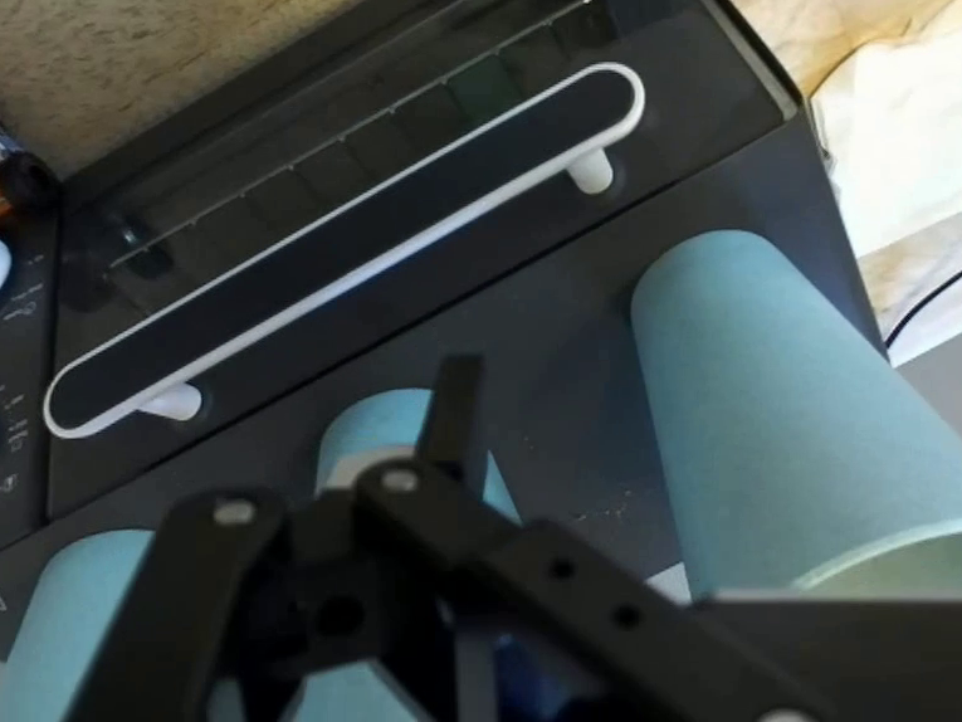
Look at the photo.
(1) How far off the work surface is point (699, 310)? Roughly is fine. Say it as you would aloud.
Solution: nine inches
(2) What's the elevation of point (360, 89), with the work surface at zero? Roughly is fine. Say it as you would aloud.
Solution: three inches
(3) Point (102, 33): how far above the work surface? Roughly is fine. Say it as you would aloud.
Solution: zero inches
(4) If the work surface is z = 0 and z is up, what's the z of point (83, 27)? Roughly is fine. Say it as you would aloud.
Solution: zero inches
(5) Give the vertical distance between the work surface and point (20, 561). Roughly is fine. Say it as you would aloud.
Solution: eight inches
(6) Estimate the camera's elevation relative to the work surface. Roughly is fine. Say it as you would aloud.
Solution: seventeen inches
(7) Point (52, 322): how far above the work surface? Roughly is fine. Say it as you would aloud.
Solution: four inches
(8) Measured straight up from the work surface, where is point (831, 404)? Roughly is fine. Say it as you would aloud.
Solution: eleven inches
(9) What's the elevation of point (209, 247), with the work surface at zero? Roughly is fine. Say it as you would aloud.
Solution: five inches
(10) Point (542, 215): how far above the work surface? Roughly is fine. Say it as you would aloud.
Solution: seven inches
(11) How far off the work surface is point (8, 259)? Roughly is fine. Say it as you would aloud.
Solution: three inches
